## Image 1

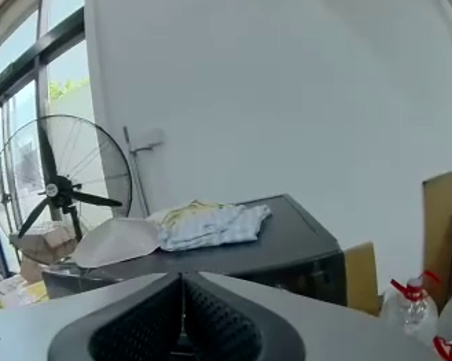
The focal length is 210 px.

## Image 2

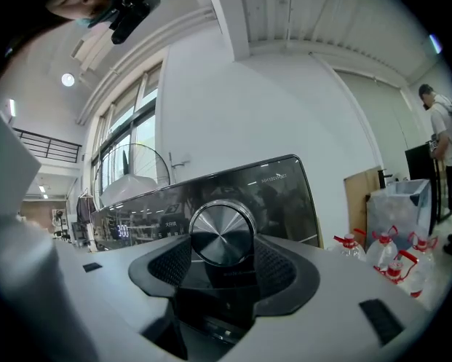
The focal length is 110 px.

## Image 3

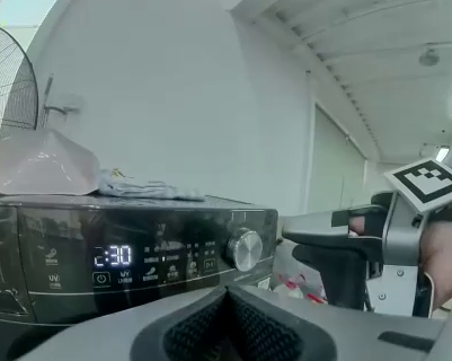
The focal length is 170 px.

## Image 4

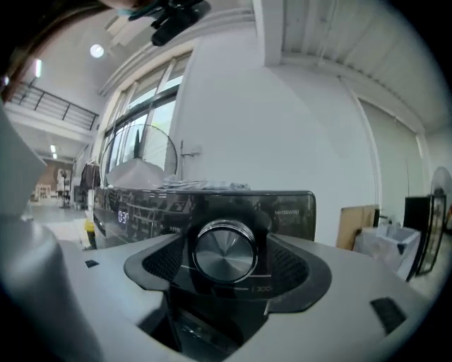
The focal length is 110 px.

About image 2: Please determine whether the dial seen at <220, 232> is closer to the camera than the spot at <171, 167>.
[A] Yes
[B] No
[A] Yes
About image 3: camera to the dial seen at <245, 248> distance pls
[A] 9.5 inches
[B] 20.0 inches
[A] 9.5 inches
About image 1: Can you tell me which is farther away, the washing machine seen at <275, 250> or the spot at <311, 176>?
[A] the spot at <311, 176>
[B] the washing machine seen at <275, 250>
[A] the spot at <311, 176>
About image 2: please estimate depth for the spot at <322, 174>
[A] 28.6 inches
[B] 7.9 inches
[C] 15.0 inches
[A] 28.6 inches
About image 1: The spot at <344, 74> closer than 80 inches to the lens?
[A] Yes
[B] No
[A] Yes
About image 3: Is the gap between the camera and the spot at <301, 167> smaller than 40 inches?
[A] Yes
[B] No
[B] No
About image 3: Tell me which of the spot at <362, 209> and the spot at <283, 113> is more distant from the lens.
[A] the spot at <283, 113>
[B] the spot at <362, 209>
[A] the spot at <283, 113>
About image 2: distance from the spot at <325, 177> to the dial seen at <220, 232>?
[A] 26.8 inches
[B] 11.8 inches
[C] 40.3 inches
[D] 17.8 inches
[C] 40.3 inches
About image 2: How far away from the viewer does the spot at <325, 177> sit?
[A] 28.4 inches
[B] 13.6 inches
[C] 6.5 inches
[A] 28.4 inches
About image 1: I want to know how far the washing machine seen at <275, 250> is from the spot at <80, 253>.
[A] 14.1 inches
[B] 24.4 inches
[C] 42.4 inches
[A] 14.1 inches
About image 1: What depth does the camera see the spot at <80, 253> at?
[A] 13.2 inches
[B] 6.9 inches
[A] 13.2 inches
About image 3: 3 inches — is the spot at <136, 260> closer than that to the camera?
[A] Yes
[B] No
[B] No
